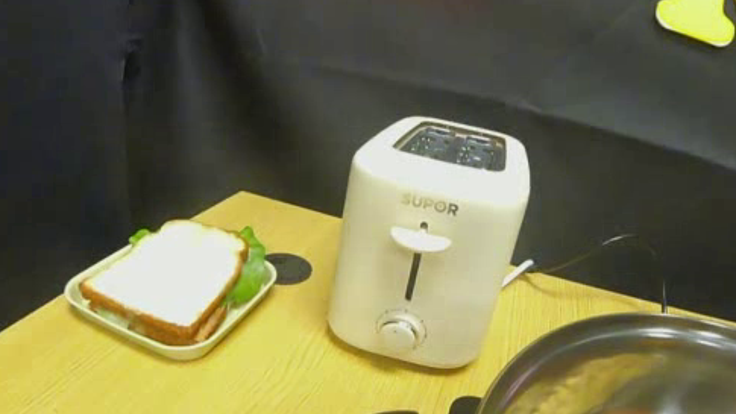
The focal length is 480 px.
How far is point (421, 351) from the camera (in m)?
0.337
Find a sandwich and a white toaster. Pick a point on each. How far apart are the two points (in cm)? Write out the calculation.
Sandwich: pixel (187, 275), depth ~ 32.6 cm
White toaster: pixel (437, 184), depth ~ 29.2 cm
Gap across the image ~ 19.2 cm
Depth gap = 32.6 - 29.2 = 3.4 cm
Straight-line distance = sqrt(gap across the image**2 + depth gap**2) = sqrt(19.2**2 + 3.4**2) = 19.5 cm
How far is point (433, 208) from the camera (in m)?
0.294
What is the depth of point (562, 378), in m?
0.215
